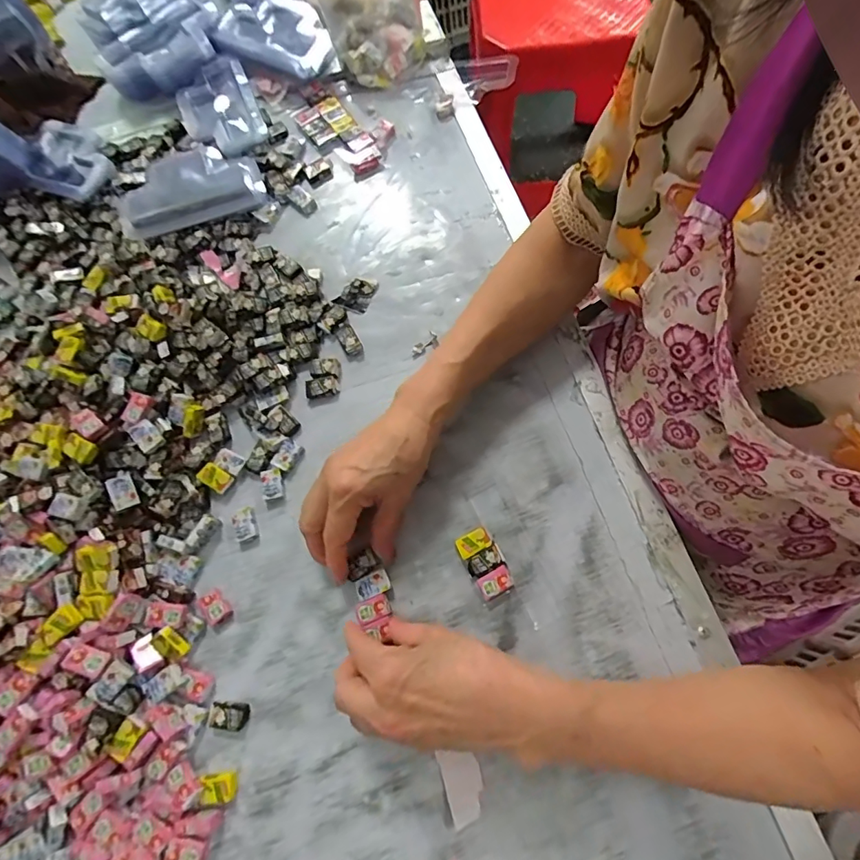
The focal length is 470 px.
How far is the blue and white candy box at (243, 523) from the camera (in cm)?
39.9
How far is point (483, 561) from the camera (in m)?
0.376
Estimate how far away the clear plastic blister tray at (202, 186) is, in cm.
46.8
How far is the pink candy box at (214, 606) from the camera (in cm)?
38.0
